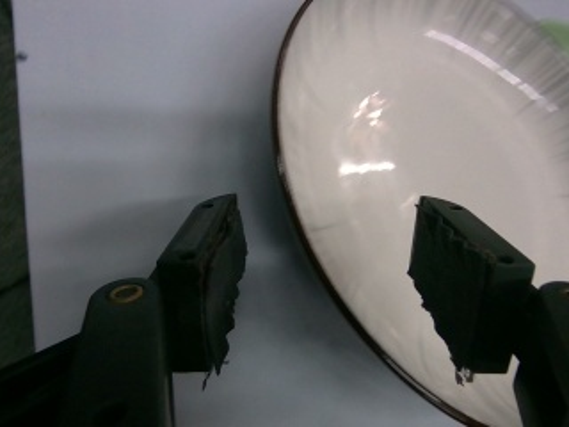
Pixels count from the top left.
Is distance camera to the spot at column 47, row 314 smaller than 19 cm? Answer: yes
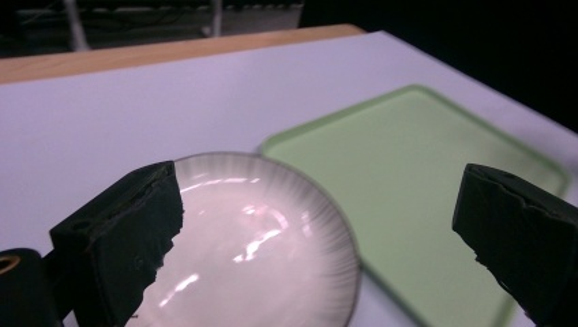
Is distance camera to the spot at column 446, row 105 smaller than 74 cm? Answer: yes
